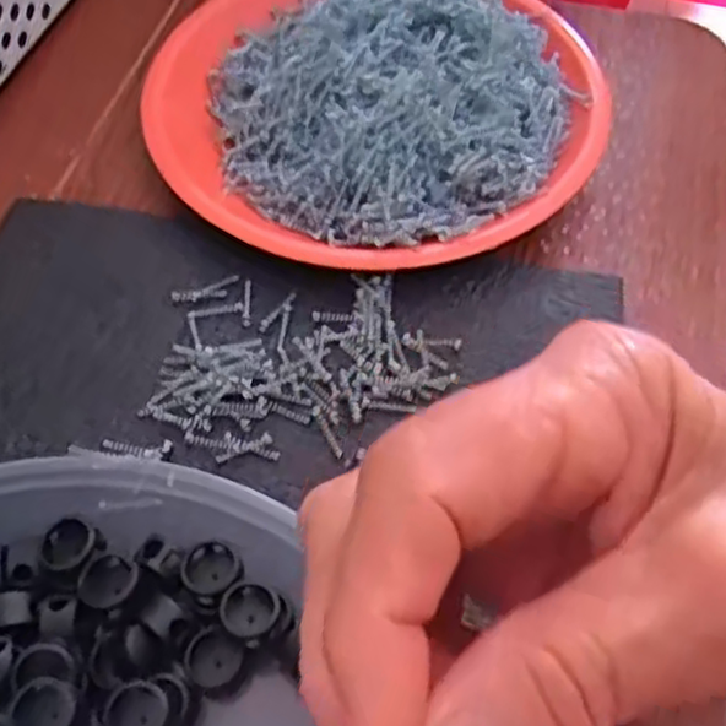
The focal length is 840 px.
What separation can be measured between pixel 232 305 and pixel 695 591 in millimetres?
223

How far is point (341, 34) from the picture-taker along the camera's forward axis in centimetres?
36.1

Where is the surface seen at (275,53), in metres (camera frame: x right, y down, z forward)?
(-0.039, -0.139, 0.377)

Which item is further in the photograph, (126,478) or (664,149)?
(664,149)

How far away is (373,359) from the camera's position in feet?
0.996

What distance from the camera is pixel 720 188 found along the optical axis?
366mm

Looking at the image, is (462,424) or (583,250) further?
(583,250)

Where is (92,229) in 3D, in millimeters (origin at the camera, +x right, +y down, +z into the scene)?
(-108, -53, 341)

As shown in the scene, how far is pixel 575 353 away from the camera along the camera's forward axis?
14.5cm

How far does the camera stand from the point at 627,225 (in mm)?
356

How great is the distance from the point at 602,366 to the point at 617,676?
4.9cm

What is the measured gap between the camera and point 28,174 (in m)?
0.376

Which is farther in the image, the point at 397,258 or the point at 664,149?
the point at 664,149

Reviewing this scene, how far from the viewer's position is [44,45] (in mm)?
419

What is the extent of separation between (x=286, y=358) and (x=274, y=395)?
1.6 cm

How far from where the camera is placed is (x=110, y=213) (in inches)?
13.65

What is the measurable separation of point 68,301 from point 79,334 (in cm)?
1.6

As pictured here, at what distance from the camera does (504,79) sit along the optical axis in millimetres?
349

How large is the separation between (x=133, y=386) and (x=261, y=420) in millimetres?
50

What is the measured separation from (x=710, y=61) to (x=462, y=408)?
36.2cm

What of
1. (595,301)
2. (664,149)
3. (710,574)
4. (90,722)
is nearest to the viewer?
(710,574)

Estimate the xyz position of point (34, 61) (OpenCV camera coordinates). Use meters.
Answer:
(-0.159, -0.146, 0.413)

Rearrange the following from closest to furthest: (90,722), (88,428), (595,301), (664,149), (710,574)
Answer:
1. (710,574)
2. (90,722)
3. (88,428)
4. (595,301)
5. (664,149)
